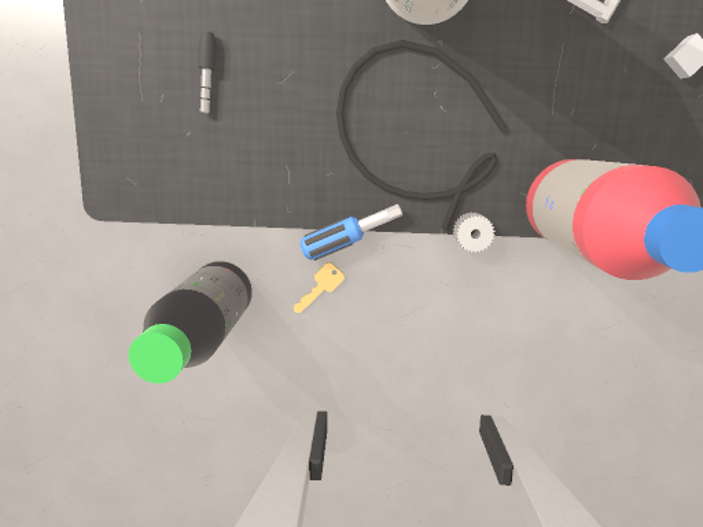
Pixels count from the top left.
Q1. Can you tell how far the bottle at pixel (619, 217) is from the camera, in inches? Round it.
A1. 10 inches or so.

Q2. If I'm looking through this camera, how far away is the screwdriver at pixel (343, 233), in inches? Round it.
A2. It's roughly 14 inches from the lens.

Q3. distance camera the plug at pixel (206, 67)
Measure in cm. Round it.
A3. That's 34 centimeters.

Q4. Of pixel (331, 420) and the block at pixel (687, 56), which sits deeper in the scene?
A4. Pixel (331, 420) sits farther back.

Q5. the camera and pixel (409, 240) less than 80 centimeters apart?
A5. yes

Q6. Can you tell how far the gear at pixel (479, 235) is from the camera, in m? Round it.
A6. Approximately 0.36 meters.

